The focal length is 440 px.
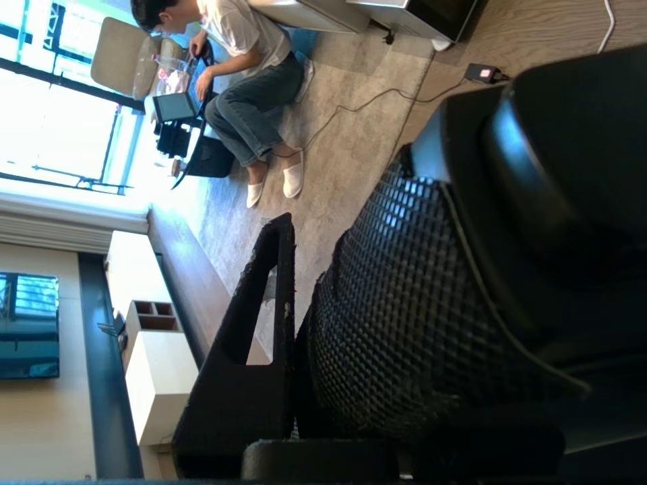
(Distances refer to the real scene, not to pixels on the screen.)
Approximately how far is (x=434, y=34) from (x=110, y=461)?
263.4 cm

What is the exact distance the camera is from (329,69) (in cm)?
223.1

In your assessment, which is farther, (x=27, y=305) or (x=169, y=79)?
(x=27, y=305)

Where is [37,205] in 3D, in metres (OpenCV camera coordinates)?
(-2.580, -0.333, 3.764)

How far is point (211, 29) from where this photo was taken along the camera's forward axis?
1995 millimetres

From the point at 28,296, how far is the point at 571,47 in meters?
3.670

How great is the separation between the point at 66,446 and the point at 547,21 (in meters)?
2.912

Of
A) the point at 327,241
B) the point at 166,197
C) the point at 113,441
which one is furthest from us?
the point at 166,197

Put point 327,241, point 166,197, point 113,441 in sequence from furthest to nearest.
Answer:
point 166,197
point 113,441
point 327,241

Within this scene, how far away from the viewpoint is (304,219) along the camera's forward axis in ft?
7.126

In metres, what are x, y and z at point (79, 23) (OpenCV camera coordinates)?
(-2.155, -1.930, 3.714)

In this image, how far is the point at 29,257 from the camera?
370.0 cm

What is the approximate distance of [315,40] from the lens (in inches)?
94.81

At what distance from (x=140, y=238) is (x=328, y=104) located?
2.702 metres

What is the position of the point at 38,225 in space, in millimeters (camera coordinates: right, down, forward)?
(-2623, -160, 3835)

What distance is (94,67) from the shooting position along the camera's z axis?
329.0 cm

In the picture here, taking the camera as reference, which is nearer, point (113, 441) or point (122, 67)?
point (113, 441)

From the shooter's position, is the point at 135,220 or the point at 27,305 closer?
the point at 27,305

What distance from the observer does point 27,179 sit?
405.6 centimetres

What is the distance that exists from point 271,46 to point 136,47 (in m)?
1.785

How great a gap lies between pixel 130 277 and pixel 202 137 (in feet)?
5.045

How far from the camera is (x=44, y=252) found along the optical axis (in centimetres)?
385.9

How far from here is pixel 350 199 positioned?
1920 mm
